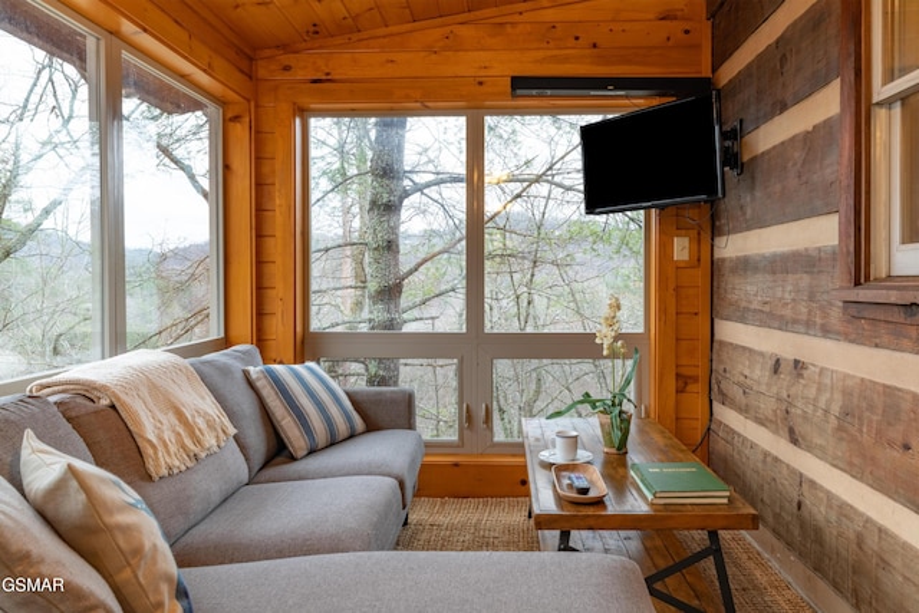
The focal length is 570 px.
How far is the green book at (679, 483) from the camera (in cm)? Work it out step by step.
Endpoints: (635, 482), (723, 480)
True size ≈ 27.0 cm
Apparent size = √((723 - 635)² + (482 - 480)²) = 88 px
Depth = focal length · true size / apparent size = 570 · 27.0 / 88 = 174.9 cm
